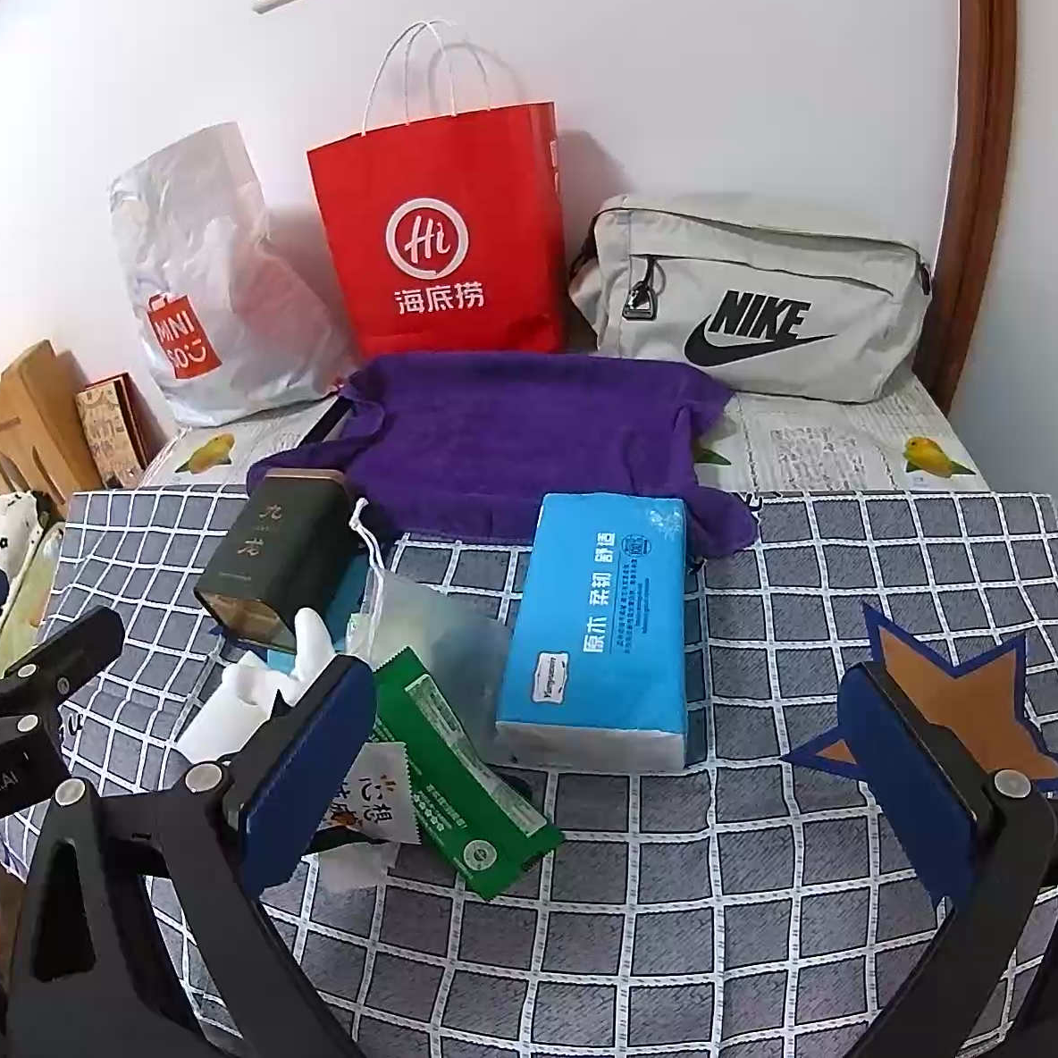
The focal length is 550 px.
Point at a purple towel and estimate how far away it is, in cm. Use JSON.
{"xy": [457, 442], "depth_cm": 47.4}
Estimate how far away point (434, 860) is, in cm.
23.1
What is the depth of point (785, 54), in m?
0.43
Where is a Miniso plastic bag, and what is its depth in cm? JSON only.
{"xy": [239, 338], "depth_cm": 44.8}
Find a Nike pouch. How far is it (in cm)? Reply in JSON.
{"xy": [770, 293], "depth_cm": 46.9}
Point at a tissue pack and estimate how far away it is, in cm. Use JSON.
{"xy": [591, 688], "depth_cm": 24.5}
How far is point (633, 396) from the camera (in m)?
0.51
